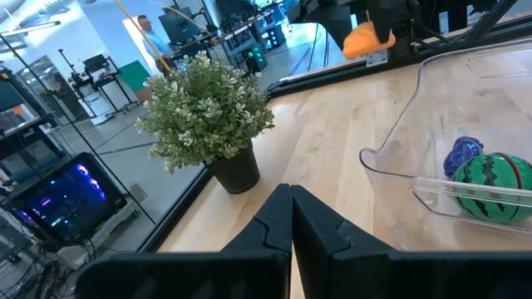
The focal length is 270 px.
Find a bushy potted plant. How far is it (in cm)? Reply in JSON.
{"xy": [209, 115], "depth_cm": 33.1}
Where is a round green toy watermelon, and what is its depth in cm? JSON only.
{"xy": [497, 169], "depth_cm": 22.6}
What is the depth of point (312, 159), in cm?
45.5
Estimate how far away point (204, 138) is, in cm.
34.2
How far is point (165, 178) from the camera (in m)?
2.769
